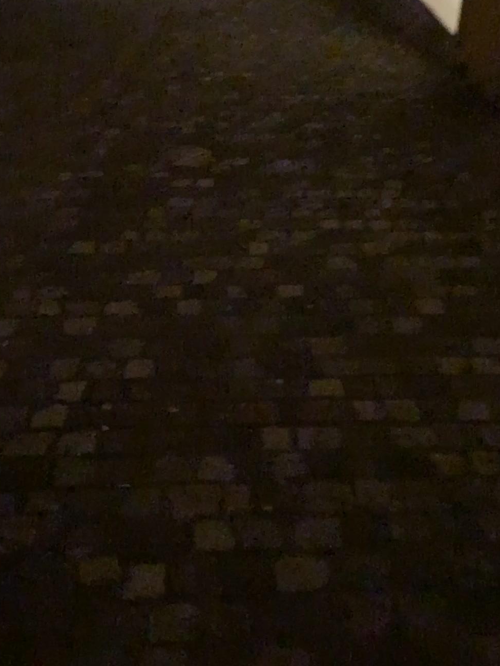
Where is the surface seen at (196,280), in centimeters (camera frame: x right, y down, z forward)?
(-17, -17, 259)

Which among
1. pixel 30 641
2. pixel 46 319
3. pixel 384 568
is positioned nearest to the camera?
pixel 30 641

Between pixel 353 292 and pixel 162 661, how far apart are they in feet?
4.45

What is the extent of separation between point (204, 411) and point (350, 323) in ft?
1.87

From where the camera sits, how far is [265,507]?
174 cm

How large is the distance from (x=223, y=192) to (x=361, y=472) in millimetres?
1668

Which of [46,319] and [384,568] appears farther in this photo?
[46,319]

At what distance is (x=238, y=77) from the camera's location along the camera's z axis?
185 inches

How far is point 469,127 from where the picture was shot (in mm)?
3943

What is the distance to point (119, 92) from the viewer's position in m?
4.39

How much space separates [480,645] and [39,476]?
97cm

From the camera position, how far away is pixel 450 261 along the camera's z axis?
2.69 meters

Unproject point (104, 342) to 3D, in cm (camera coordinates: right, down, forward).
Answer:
(-40, 2, 229)

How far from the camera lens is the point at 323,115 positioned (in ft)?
13.2

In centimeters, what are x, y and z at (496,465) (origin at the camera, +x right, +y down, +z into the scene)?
(56, 30, 185)

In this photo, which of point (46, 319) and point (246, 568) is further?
point (46, 319)

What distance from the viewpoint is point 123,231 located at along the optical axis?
2.90 meters

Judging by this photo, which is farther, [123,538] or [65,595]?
[123,538]

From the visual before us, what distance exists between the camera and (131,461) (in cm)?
187

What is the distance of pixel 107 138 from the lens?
3767 millimetres

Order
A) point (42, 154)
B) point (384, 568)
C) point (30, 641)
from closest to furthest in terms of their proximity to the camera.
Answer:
1. point (30, 641)
2. point (384, 568)
3. point (42, 154)

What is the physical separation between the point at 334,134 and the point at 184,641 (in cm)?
279

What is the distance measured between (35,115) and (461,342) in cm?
260
